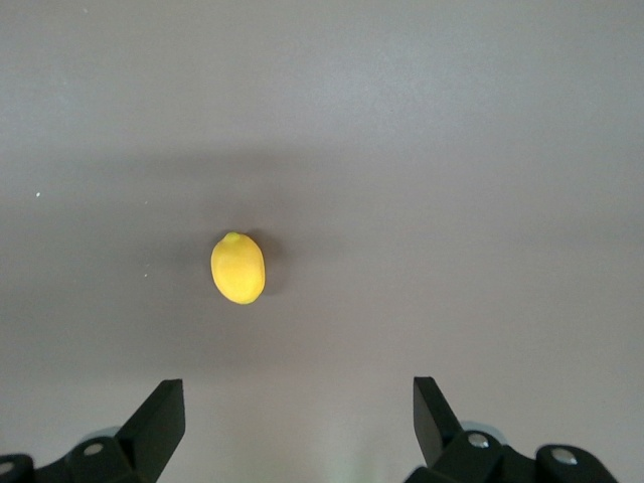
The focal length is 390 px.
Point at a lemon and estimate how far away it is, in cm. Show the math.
Pixel: (238, 267)
Edges: (238, 232), (238, 304)
Size in pixels = 304 - 232 = 72 px
Physical size ≈ 8.8 cm
Distance = focal length · physical size / size in pixels = 390 · 8.8 / 72 = 47.7 cm
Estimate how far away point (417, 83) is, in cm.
44.3
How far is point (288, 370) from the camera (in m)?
0.556
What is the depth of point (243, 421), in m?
0.581
